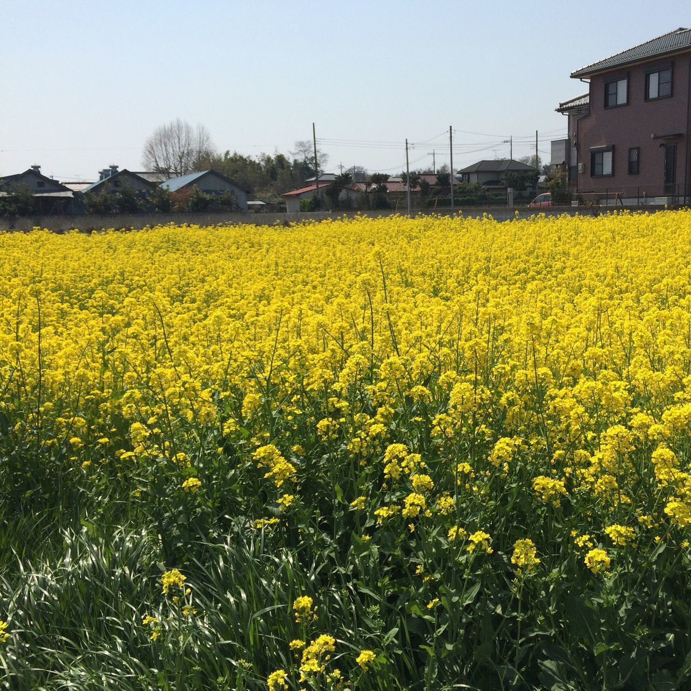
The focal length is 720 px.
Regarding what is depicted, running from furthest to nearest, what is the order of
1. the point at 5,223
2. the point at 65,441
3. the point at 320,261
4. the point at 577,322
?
1. the point at 5,223
2. the point at 320,261
3. the point at 577,322
4. the point at 65,441

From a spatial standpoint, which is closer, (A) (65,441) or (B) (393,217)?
(A) (65,441)

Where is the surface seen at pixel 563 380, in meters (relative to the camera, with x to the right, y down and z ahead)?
(1.43, 0.23, 4.74)

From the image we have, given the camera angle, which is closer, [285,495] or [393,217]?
[285,495]

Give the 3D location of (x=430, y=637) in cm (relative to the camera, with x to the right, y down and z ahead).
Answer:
(36, 124, 306)

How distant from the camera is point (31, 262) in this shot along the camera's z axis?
15.5 metres

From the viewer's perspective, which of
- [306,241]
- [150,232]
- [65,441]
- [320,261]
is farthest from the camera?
[150,232]

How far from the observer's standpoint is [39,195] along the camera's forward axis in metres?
53.2

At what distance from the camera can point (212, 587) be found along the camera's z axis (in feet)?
11.6

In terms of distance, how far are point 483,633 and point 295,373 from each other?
8.07ft

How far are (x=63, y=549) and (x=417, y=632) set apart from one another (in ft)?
6.95

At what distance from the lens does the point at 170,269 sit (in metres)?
14.1

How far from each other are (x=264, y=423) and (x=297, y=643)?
1594 mm

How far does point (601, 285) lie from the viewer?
31.1ft

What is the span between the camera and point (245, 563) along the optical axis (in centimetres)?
351

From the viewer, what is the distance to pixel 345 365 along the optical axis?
4555 mm

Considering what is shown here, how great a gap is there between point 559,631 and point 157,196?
47751 millimetres

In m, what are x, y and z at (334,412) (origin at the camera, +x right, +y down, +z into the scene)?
(-0.06, 0.41, 4.45)

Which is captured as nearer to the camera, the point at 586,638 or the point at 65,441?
the point at 586,638

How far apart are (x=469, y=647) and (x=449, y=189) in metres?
66.7

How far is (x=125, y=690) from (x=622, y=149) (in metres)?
38.3

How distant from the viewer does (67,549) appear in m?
3.93

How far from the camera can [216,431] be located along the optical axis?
4.22 meters
